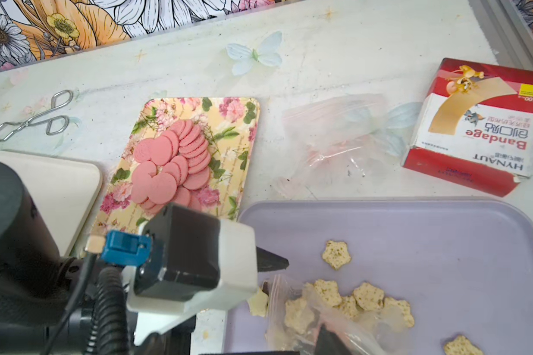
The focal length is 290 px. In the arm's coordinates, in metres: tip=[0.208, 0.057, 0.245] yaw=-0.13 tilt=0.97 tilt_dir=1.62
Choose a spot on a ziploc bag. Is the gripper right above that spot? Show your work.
Ziploc bag: at (374, 336)
Going straight down, the gripper lands at: (300, 343)
Gap right in the picture ≈ 0.072 m
Gap up in the picture ≈ 0.006 m
Picture right, in the arm's axes = (cos(yaw), sin(yaw)) = (cos(-0.13), sin(-0.13)) = (0.992, -0.130)
Picture up, in the arm's axes = (-sin(yaw), cos(yaw)) = (0.130, 0.992)
Move = gap right × picture right + gap up × picture up = 0.072 × (0.992, -0.130) + 0.006 × (0.130, 0.992) = (0.072, -0.003) m
Goal = tip + move = (0.208, 0.057) + (0.072, -0.003) = (0.280, 0.054) m
Distance to move = √(0.072² + (-0.003)²) = 0.072 m
Lined up (within 0.02 m)? 0.072 ≥ 0.02, so no
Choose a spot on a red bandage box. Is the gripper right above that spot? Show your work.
Red bandage box: at (483, 108)
Going straight down, the gripper lands at: (300, 343)
Gap right in the picture ≈ 0.224 m
Gap up in the picture ≈ 0.218 m
Picture right, in the arm's axes = (cos(yaw), sin(yaw)) = (cos(-0.13), sin(-0.13)) = (0.992, -0.130)
Picture up, in the arm's axes = (-sin(yaw), cos(yaw)) = (0.130, 0.992)
Move = gap right × picture right + gap up × picture up = 0.224 × (0.992, -0.130) + 0.218 × (0.130, 0.992) = (0.251, 0.187) m
Goal = tip + move = (0.208, 0.057) + (0.251, 0.187) = (0.459, 0.244) m
Distance to move = √(0.251² + 0.187²) = 0.313 m
Lined up (within 0.02 m)? 0.313 ≥ 0.02, so no
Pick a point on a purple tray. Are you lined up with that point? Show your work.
Purple tray: at (454, 256)
Going straight down, the gripper lands at: (300, 343)
Gap right in the picture ≈ 0.165 m
Gap up in the picture ≈ 0.076 m
Picture right, in the arm's axes = (cos(yaw), sin(yaw)) = (cos(-0.13), sin(-0.13)) = (0.992, -0.130)
Picture up, in the arm's axes = (-sin(yaw), cos(yaw)) = (0.130, 0.992)
Move = gap right × picture right + gap up × picture up = 0.165 × (0.992, -0.130) + 0.076 × (0.130, 0.992) = (0.174, 0.054) m
Goal = tip + move = (0.208, 0.057) + (0.174, 0.054) = (0.382, 0.111) m
Distance to move = √(0.174² + 0.054²) = 0.182 m
Lined up (within 0.02 m)? 0.182 ≥ 0.02, so no
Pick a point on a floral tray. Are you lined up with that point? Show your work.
Floral tray: at (224, 117)
Going straight down, the gripper lands at: (300, 343)
Gap right in the picture ≈ -0.093 m
Gap up in the picture ≈ 0.293 m
Picture right, in the arm's axes = (cos(yaw), sin(yaw)) = (cos(-0.13), sin(-0.13)) = (0.992, -0.130)
Picture up, in the arm's axes = (-sin(yaw), cos(yaw)) = (0.130, 0.992)
Move = gap right × picture right + gap up × picture up = -0.093 × (0.992, -0.130) + 0.293 × (0.130, 0.992) = (-0.054, 0.303) m
Goal = tip + move = (0.208, 0.057) + (-0.054, 0.303) = (0.154, 0.360) m
Distance to move = √((-0.054)² + 0.303²) = 0.308 m
Lined up (within 0.02 m)? 0.308 ≥ 0.02, so no
